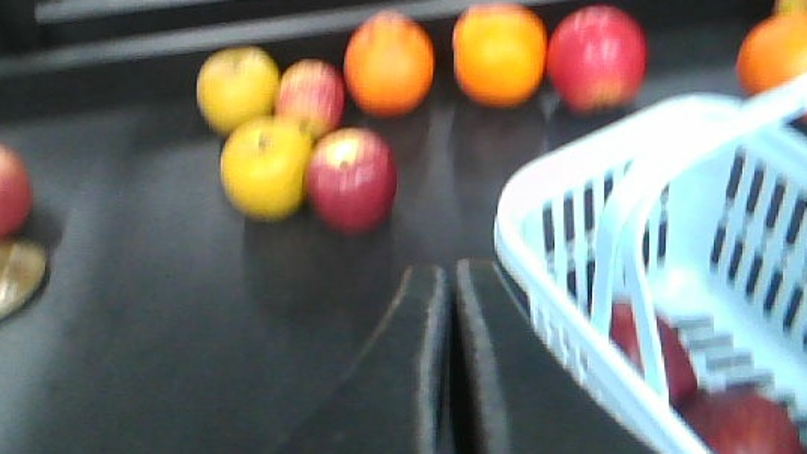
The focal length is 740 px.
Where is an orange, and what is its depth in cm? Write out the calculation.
Location: (498, 38)
Edge pixels: (499, 3), (499, 105)
Span in pixels = 105 − 3 = 102 px
Actual span ≈ 10.2 cm
Depth = focal length × actual span ÷ span in pixels = 740 × 10.2 ÷ 102 = 74.0 cm
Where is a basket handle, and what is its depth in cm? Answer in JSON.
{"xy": [624, 218], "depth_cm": 31.7}
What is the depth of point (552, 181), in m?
0.452
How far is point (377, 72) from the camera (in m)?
0.718
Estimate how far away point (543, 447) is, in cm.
6.8
